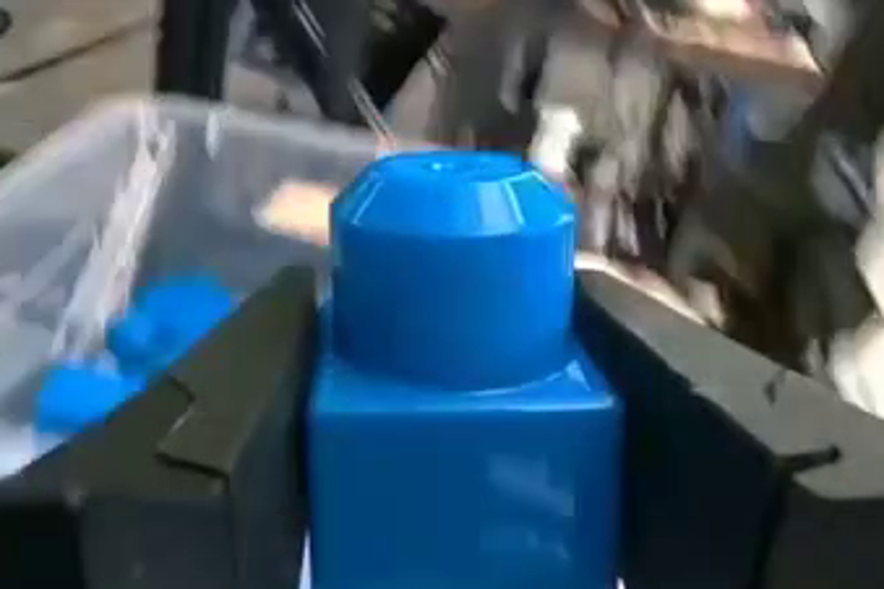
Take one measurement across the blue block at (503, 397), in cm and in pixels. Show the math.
Real size ≈ 3.0 cm
Endpoints: (311, 397), (614, 397)
Size in pixels = 614 - 311 = 303 px
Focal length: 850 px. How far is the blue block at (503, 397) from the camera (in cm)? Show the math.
Depth = focal length * real size / size in pixels = 850 * 3.0 / 303 = 8.4 cm
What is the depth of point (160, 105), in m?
0.43
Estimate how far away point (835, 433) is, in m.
0.06
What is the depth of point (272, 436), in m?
0.07
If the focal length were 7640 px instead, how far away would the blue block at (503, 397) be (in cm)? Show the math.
Depth = focal length * real size / size in pixels = 7640 * 3.0 / 303 = 75.6 cm
